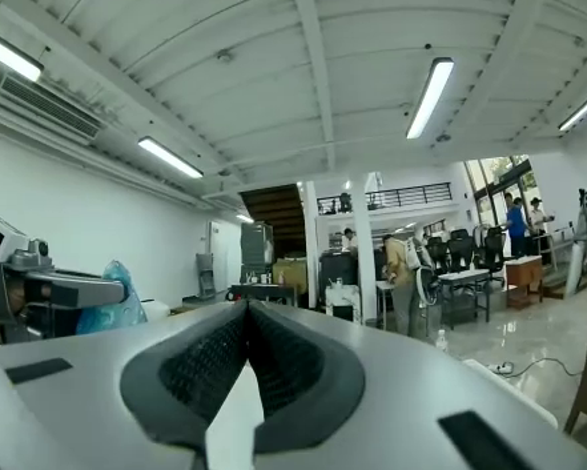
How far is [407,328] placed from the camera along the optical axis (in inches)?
96.52

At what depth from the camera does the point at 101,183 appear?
2.17 metres

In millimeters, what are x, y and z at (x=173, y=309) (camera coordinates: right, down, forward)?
(-2370, 1615, 3606)

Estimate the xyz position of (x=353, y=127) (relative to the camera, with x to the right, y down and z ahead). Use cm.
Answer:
(88.1, -145.7, 256.3)

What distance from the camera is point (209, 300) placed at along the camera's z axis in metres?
4.49

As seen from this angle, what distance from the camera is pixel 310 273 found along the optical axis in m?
3.62

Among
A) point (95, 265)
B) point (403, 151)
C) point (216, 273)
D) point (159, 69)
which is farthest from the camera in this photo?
point (216, 273)

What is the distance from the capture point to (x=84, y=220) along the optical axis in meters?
1.95

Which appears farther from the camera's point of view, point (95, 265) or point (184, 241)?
point (184, 241)

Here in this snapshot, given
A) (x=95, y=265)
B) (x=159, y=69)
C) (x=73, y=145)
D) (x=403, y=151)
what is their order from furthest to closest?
1. (x=403, y=151)
2. (x=95, y=265)
3. (x=73, y=145)
4. (x=159, y=69)

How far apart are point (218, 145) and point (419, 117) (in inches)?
104.02

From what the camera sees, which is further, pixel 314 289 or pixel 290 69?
pixel 314 289

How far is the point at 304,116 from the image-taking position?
7.413 feet

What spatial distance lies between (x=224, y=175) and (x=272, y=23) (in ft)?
7.09

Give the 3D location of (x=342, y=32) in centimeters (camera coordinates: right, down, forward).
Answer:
(49.6, -160.6, 117.8)

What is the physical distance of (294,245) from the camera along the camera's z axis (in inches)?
200.02

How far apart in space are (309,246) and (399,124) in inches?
98.41

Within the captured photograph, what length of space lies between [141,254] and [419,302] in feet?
14.22

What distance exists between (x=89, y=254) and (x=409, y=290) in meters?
4.38

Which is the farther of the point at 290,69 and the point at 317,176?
the point at 317,176

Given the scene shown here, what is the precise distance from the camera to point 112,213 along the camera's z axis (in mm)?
2414

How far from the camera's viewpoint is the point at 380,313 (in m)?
3.10

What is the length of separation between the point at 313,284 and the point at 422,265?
1786 mm
